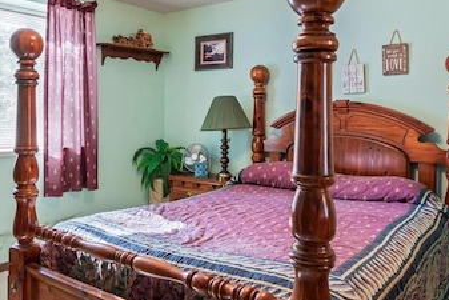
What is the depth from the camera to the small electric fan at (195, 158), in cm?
403.1
